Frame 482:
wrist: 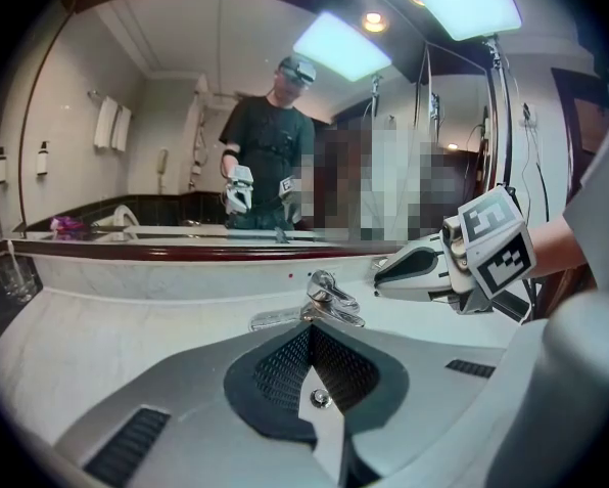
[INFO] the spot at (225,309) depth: 295mm.
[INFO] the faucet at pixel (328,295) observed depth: 271mm.
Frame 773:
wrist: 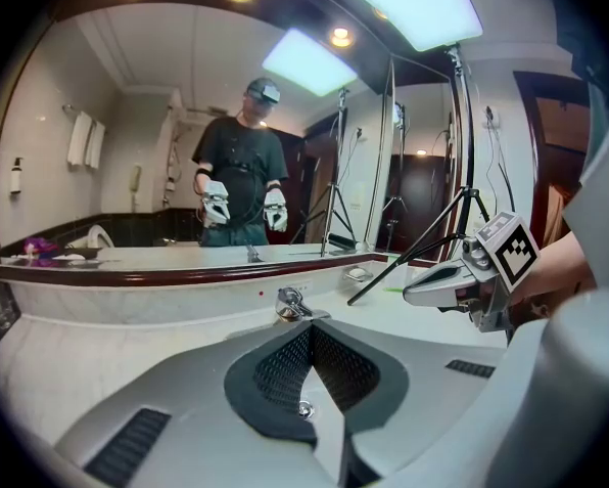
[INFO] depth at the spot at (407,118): 682mm.
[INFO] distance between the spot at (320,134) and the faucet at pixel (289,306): 1820mm.
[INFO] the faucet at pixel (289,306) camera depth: 282mm.
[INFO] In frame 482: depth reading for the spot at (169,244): 242mm.
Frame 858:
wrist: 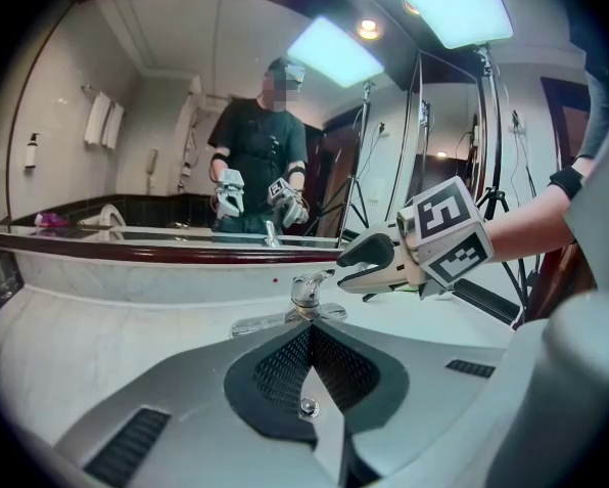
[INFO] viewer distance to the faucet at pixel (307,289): 267mm.
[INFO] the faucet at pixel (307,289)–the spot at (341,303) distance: 189mm.
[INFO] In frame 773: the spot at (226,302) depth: 323mm.
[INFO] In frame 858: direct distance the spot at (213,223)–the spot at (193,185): 1232mm.
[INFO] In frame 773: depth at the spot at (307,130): 1562mm.
